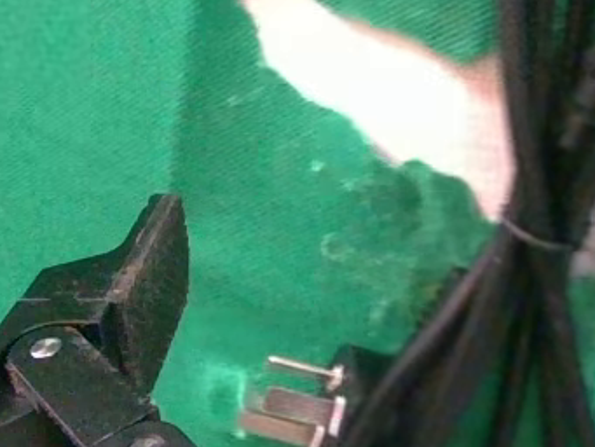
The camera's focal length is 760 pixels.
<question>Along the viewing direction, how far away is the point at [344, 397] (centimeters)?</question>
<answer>19.5 cm</answer>
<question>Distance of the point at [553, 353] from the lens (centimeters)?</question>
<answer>16.9 cm</answer>
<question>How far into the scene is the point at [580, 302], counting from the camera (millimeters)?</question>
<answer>174 mm</answer>
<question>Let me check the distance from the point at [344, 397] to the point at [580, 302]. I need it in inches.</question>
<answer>2.5 in</answer>
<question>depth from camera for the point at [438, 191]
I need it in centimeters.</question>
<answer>17.9 cm</answer>
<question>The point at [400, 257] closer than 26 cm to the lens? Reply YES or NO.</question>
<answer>YES</answer>
